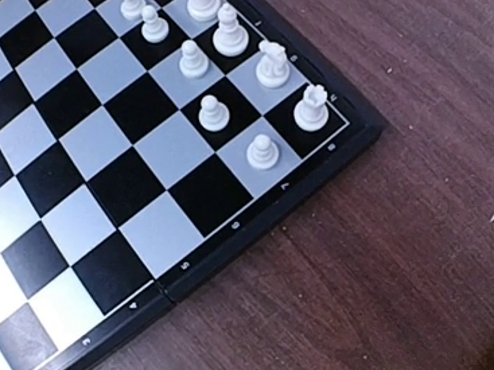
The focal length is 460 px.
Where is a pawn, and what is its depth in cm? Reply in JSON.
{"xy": [213, 115], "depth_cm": 23.1}
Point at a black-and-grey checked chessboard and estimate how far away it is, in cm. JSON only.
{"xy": [51, 191], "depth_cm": 23.4}
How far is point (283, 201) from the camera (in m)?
0.227
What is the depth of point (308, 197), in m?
0.233
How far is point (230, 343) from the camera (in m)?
0.222
